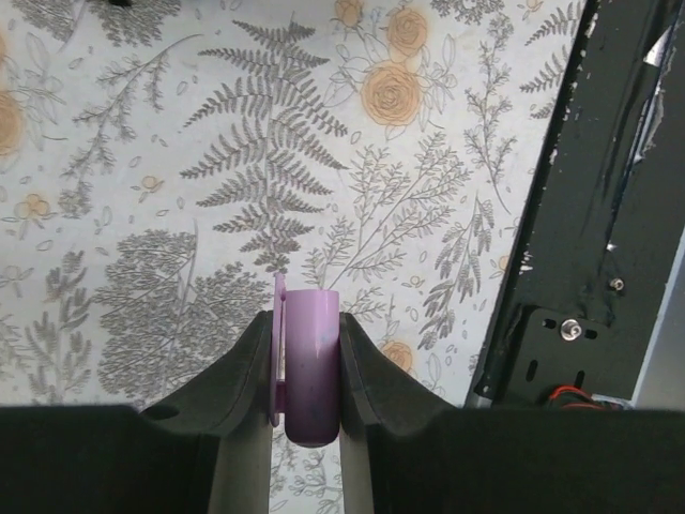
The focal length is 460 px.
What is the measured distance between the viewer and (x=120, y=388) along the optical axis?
273 mm

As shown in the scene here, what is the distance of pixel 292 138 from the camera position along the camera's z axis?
0.932ft

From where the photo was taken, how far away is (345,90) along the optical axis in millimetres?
289

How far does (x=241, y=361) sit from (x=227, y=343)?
0.646 feet

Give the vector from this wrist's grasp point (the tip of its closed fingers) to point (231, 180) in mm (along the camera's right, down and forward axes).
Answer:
(-57, -67, 129)

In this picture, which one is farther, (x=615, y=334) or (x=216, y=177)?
(x=615, y=334)

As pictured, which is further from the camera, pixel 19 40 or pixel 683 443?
pixel 19 40

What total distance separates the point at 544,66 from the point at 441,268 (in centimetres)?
15.3

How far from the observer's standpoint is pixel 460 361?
325mm

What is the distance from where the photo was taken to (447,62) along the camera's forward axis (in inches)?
11.94

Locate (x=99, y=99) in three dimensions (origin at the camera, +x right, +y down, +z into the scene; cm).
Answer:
(-14.0, -9.1, 25.6)

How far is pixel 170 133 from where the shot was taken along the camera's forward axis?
10.51 inches

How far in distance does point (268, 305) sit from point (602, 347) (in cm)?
24.5

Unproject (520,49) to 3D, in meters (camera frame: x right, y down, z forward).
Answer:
(0.118, -0.138, 0.314)

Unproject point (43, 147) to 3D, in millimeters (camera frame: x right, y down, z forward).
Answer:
(-171, -63, 251)

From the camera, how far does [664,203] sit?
347 mm

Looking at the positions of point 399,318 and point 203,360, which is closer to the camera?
point 203,360

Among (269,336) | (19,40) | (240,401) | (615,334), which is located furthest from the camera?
(615,334)

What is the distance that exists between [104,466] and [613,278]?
0.375 metres

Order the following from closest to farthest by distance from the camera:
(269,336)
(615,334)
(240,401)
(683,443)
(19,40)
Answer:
(683,443), (240,401), (269,336), (19,40), (615,334)

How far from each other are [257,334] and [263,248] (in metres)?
0.173

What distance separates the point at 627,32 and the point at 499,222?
0.160 metres

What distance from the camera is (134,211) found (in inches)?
10.47

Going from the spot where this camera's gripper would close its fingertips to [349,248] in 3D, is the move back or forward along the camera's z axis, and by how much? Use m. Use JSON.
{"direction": "forward", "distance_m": 0.151}

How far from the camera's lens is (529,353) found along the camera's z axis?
1.084 feet

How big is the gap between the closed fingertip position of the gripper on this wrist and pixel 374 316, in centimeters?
16.3

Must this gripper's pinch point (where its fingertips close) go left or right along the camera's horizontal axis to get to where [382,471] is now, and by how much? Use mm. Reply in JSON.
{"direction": "right", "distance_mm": 17}
